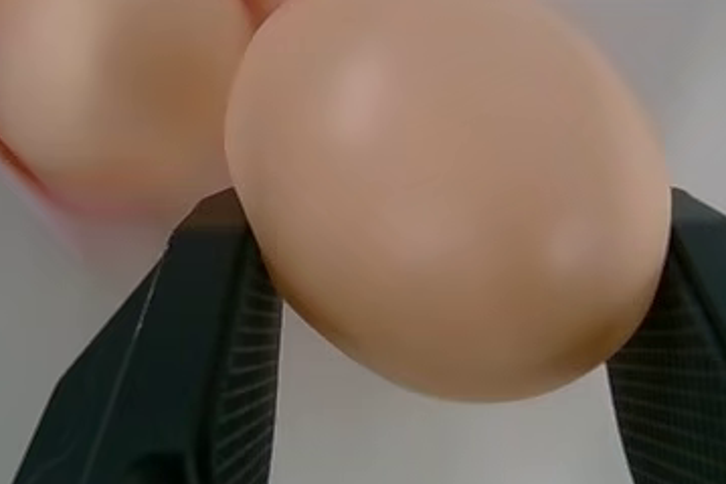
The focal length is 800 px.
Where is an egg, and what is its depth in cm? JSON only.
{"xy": [449, 173], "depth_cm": 7.0}
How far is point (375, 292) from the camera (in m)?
0.070
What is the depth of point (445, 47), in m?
0.075
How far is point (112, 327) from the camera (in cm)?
6.7
